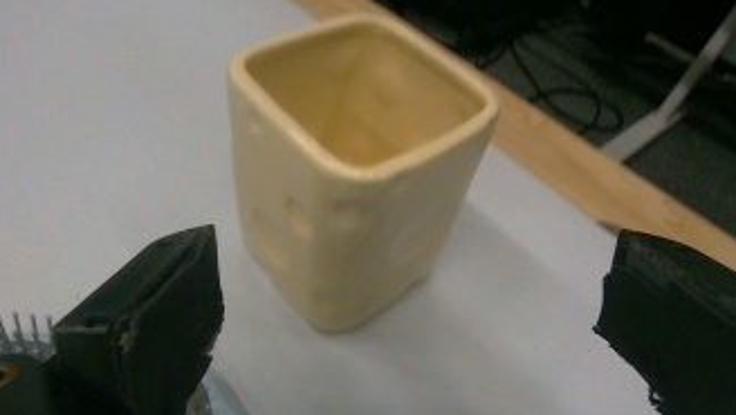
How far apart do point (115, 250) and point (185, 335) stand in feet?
0.648

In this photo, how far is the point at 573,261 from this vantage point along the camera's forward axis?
28.7 cm

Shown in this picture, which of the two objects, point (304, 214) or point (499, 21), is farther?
point (499, 21)

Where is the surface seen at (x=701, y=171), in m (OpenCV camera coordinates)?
(0.972, -0.104, 1.430)

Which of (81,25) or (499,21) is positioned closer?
(81,25)

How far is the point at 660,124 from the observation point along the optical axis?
1.491 m

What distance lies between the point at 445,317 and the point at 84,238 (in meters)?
0.189

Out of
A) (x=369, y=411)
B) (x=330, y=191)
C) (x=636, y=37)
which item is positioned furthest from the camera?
(x=636, y=37)

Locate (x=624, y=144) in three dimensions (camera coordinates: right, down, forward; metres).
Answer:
(0.744, -0.181, 1.425)

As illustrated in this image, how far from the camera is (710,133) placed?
5.120 feet

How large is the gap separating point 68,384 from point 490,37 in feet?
5.812

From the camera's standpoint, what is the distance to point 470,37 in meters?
1.623

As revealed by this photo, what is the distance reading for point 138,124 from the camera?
30.7cm

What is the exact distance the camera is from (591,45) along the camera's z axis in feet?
5.971

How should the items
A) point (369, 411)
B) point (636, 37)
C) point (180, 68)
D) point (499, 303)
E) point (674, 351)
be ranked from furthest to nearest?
point (636, 37), point (180, 68), point (499, 303), point (369, 411), point (674, 351)

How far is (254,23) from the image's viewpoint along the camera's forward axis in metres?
0.405

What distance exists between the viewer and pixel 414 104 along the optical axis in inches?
8.75

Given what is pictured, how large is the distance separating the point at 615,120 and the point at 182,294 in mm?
1696

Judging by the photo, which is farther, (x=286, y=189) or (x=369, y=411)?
(x=369, y=411)

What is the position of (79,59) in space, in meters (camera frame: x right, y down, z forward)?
(-0.201, -0.103, 0.341)

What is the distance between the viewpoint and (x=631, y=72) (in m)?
1.736

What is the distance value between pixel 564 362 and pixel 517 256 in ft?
0.214

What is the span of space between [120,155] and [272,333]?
14.8 centimetres
